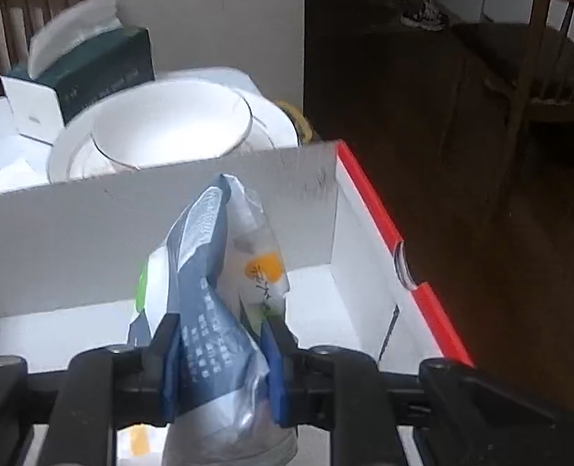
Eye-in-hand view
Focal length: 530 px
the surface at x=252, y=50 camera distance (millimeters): 1314
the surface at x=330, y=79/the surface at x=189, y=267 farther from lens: surface at x=330, y=79
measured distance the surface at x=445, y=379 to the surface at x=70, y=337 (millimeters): 300
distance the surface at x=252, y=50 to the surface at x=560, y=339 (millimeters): 1102
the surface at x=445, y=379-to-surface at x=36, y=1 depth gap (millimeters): 929
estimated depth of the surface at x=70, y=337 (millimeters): 330
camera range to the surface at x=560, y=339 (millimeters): 1228
